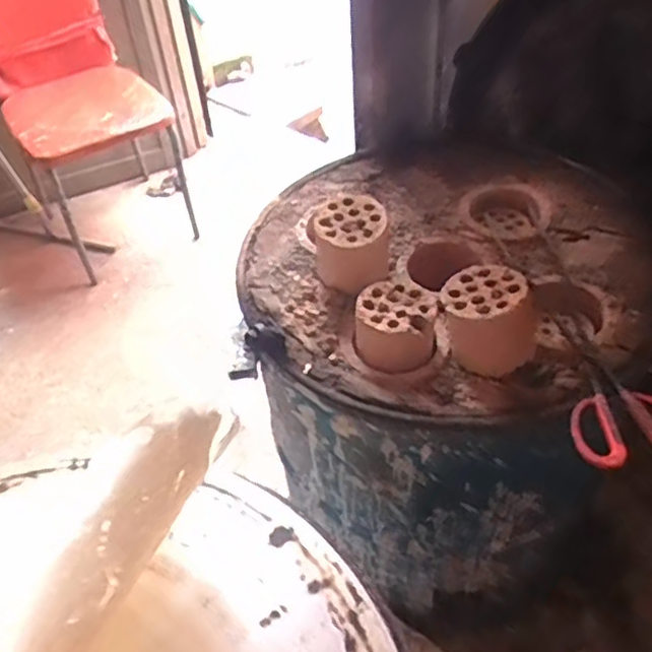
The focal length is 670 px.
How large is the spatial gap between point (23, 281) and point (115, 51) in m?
0.762

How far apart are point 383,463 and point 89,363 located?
1.177 metres

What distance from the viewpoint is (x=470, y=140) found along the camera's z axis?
120.6cm

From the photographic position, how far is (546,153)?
1102mm

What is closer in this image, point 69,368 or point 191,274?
point 69,368

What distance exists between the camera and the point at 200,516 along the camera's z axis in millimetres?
653

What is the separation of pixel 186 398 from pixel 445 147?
2.918 ft

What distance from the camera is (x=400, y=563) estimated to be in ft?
3.394

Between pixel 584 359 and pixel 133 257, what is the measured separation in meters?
1.614

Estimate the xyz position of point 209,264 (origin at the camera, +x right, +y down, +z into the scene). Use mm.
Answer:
(-354, -187, 2053)

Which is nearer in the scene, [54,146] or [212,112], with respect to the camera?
[54,146]

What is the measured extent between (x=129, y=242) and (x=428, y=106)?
108.0cm

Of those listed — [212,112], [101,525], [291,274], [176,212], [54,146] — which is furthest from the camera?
[212,112]

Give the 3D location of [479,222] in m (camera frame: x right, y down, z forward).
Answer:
(0.241, -0.161, 1.056)

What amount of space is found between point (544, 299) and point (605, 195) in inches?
8.68

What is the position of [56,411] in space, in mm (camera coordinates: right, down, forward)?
(-682, 217, 1708)

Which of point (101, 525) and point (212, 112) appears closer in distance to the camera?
point (101, 525)

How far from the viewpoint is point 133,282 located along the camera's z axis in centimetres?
202.0

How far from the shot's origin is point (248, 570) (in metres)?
0.615

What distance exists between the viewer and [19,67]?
6.167ft

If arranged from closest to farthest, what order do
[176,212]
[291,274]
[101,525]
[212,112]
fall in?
[101,525] → [291,274] → [176,212] → [212,112]

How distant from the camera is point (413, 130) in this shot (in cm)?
124.3

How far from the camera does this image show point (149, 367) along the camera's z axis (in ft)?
5.872
